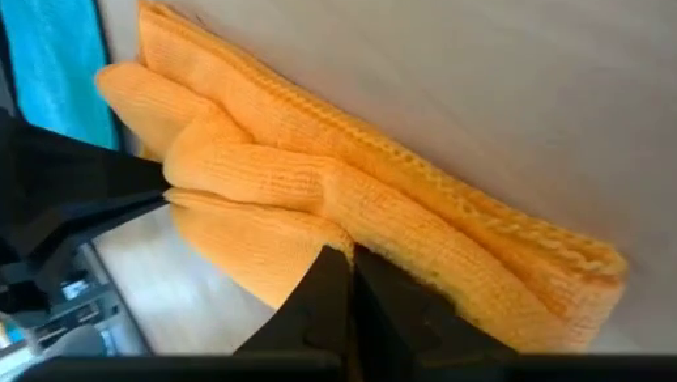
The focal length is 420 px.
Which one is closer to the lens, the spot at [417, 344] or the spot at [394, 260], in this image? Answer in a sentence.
The spot at [417, 344] is in front.

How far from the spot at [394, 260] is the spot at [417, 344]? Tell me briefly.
Best guess: 39 millimeters.

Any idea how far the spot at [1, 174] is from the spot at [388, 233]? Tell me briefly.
Straight line: 187 millimeters.

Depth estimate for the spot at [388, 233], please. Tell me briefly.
About 99 millimeters.

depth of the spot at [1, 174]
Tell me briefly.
Depth: 184 millimeters.

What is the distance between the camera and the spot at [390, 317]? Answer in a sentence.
The spot at [390, 317] sits about 70 millimeters away.

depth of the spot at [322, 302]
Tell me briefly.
72 millimeters from the camera.

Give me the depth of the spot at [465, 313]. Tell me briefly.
Close to 89 millimeters.

